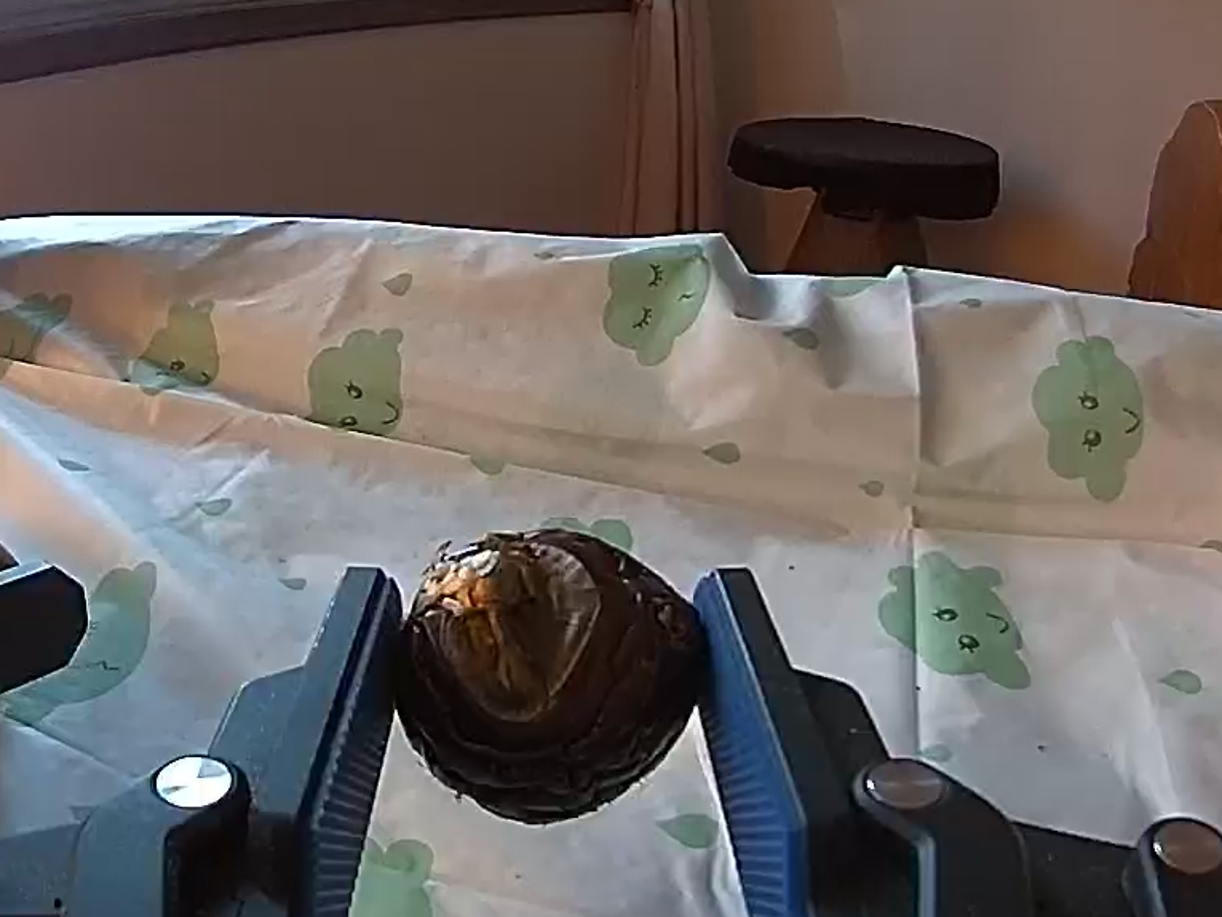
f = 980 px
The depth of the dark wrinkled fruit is 103 mm.
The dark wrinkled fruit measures 35 mm across.
